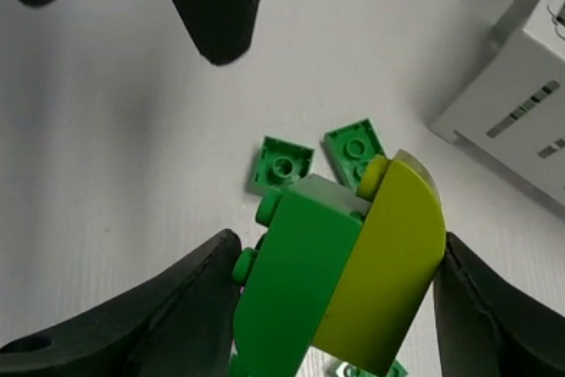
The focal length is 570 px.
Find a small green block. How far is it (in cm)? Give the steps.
Position in the image: (352, 144)
Endpoints: (332, 164), (379, 142)
Size in pixels = √((379 - 332)² + (164 - 142)²) = 52 px
Real size ≈ 3.5 cm
Distance from the camera = focal length · real size / size in pixels = 570 · 3.5 / 52 = 38.4 cm
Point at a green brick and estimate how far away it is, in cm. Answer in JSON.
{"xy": [282, 163], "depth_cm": 34.6}
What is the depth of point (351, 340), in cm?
12.9
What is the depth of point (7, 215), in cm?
31.3
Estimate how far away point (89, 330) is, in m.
0.08
